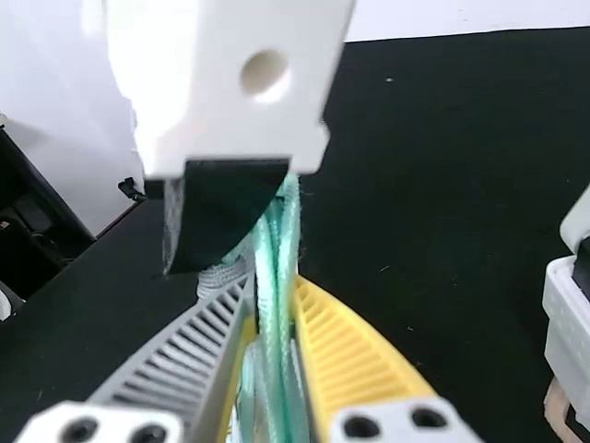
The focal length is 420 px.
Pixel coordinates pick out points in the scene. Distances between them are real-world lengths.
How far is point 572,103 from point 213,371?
1.356ft

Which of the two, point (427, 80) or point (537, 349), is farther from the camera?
point (427, 80)

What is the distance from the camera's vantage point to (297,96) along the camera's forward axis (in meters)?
0.07

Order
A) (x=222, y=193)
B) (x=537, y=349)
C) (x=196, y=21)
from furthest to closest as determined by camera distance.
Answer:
1. (x=537, y=349)
2. (x=222, y=193)
3. (x=196, y=21)

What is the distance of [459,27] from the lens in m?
0.55

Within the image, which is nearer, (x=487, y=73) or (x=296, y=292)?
(x=296, y=292)

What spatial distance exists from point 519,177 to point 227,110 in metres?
0.33

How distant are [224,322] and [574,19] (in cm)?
57.0

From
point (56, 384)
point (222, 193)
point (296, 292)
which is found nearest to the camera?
point (222, 193)

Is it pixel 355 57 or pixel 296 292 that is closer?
pixel 296 292

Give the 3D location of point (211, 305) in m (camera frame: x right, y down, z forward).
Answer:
(-0.019, 0.023, 0.108)

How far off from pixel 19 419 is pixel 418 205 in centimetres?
36.8

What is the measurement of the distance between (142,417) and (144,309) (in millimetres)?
321

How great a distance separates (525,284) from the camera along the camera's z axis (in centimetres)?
27.9

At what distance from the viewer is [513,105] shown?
1.285 feet

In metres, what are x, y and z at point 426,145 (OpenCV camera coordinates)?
(0.132, -0.066, 0.392)

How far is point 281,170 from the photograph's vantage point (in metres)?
0.08

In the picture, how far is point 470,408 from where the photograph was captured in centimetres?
24.2

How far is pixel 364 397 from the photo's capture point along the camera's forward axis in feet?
0.26

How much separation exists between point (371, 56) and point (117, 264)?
381 mm

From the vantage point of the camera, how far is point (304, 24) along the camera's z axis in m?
0.06

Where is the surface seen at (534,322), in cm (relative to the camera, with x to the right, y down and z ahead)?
(15.5, 6.6, 26.2)

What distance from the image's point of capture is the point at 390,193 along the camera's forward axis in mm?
368
